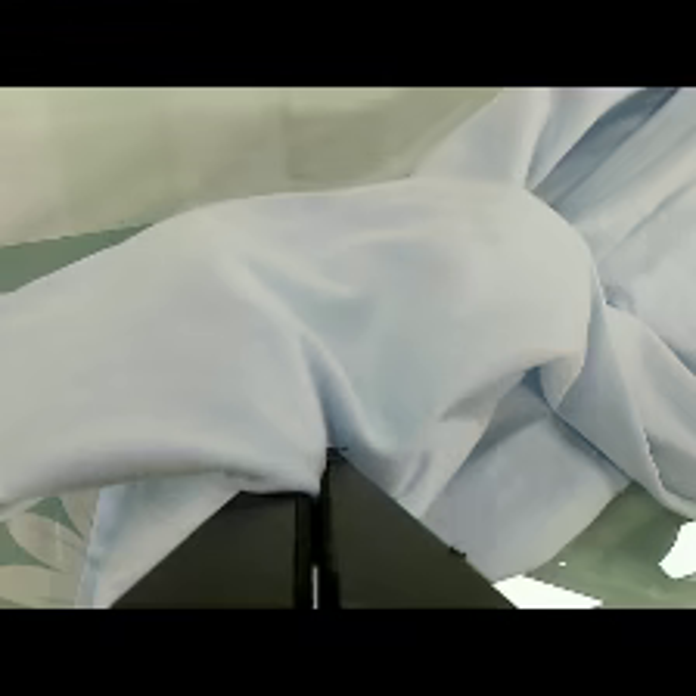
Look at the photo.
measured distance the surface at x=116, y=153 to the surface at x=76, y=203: 2.2 cm.
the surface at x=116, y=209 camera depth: 25.3 cm.
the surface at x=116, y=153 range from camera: 25.2 cm.
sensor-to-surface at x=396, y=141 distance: 28.7 cm.
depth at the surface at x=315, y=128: 27.5 cm.
